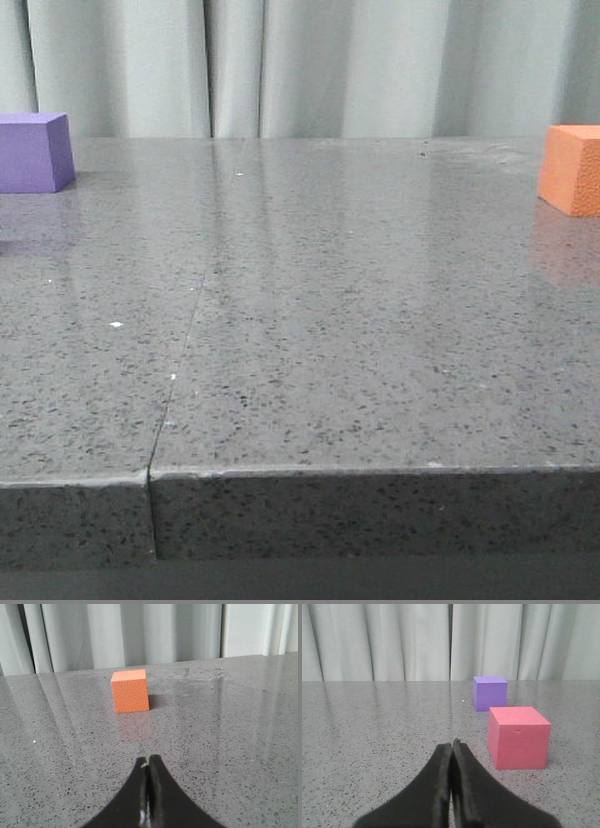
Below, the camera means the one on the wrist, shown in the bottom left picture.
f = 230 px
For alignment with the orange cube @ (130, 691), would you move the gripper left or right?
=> left
